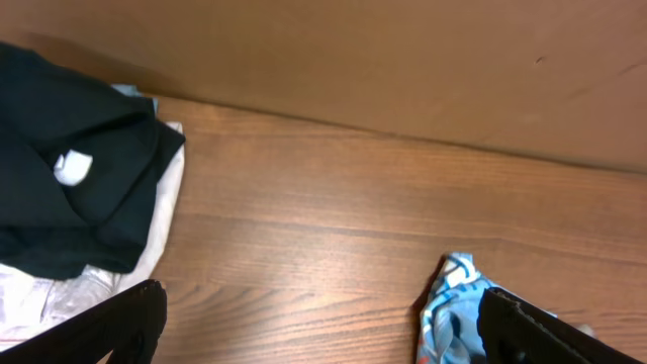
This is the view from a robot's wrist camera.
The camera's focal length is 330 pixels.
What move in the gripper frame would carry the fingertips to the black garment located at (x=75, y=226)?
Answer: Left: 0.222 m; down: 0.091 m; forward: 0.172 m
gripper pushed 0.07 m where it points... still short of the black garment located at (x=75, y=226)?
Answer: Yes
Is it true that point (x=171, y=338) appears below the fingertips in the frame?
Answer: Yes
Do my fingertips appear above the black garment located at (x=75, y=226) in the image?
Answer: No
